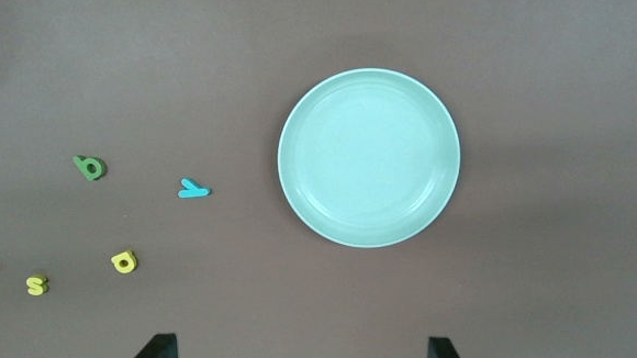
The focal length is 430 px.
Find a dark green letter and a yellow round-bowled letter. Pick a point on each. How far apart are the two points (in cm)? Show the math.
Dark green letter: pixel (91, 167), depth ≈ 49.1 cm
Yellow round-bowled letter: pixel (124, 261), depth ≈ 52.2 cm
Gap in the image plane ≈ 11.7 cm
Depth gap = 52.2 - 49.1 = 3.1 cm
Total distance = sqrt(gap in the image plane^2 + depth gap^2) = sqrt(11.7^2 + 3.1^2) = 12.1 cm
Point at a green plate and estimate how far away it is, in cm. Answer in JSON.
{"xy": [370, 157], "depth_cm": 48.3}
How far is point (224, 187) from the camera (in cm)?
49.7
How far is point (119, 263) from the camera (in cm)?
51.6
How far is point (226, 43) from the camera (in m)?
0.46
